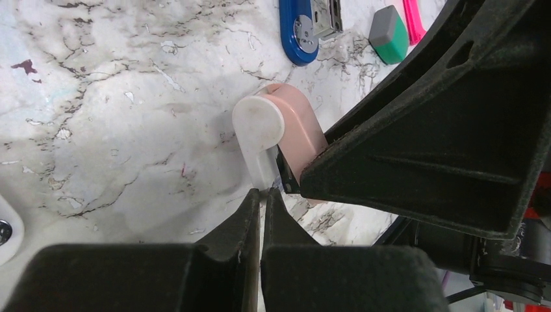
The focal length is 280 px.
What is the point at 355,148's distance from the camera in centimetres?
11.1

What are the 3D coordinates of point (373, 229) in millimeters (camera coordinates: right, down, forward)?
(104, 76, 304)

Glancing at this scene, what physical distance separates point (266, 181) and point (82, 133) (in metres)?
0.087

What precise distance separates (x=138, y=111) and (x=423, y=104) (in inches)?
5.01

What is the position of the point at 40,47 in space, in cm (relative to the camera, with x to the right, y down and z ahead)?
(-9.7, -4.6, 11.4)

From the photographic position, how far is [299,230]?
0.294ft

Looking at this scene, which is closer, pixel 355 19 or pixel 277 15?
pixel 277 15

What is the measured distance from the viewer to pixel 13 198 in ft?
0.355

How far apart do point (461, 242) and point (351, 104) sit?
0.205 meters

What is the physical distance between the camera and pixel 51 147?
0.116 metres

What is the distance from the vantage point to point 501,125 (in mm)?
91

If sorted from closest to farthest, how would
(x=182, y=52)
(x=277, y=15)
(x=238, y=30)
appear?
1. (x=182, y=52)
2. (x=238, y=30)
3. (x=277, y=15)

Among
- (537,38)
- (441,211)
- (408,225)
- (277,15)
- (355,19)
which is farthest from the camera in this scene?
(408,225)

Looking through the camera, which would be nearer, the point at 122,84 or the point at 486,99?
the point at 486,99

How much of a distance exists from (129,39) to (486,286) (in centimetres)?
37.1

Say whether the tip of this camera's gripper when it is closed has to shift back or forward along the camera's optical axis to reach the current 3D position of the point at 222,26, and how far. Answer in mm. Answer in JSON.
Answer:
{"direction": "forward", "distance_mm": 25}

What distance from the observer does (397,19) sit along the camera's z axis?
299 millimetres

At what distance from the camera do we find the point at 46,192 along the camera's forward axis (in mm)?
115

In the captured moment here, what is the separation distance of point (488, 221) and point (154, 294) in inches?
4.48

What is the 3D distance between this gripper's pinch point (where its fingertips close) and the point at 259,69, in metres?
0.093

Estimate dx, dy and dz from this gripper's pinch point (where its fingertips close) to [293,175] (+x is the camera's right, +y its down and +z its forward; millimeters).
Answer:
(15, -11, -11)

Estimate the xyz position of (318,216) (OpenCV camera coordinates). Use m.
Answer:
(0.034, 0.048, 0.237)

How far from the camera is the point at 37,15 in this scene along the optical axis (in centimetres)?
11.3

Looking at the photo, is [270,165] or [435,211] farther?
[270,165]

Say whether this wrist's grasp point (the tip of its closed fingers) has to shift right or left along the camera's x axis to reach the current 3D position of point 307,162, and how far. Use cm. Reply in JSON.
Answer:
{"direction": "right", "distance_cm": 2.1}

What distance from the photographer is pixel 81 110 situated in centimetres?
12.3

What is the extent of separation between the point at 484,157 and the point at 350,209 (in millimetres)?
182
